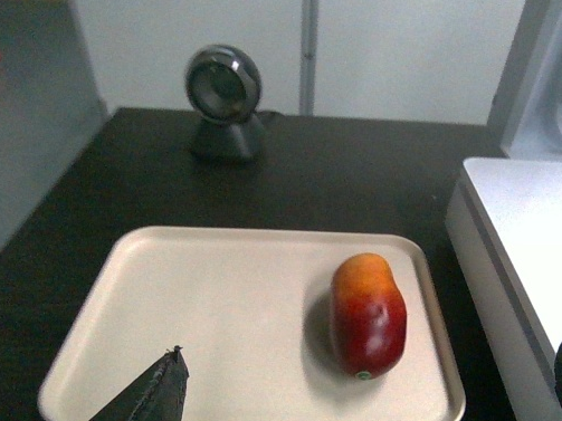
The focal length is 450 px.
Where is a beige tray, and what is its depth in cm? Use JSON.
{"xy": [184, 327], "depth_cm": 37.1}
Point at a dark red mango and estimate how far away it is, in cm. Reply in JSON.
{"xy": [368, 315], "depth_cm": 31.9}
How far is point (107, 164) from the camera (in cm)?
55.7
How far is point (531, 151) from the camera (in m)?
0.515
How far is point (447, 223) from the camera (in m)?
0.468
